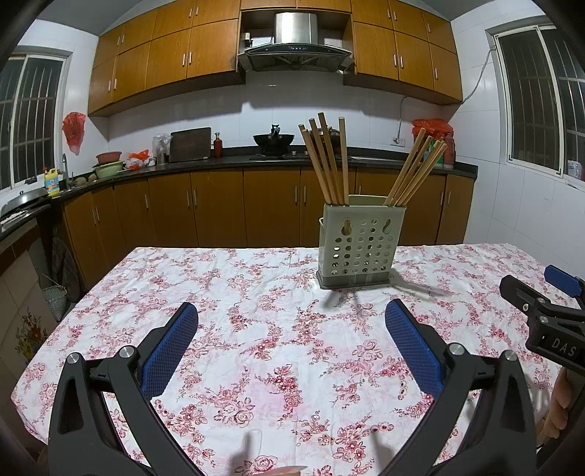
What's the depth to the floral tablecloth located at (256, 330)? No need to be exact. 0.3 m
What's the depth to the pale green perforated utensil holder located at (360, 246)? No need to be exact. 0.4 m
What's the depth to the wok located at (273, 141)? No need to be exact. 1.5 m
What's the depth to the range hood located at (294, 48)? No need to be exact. 1.2 m
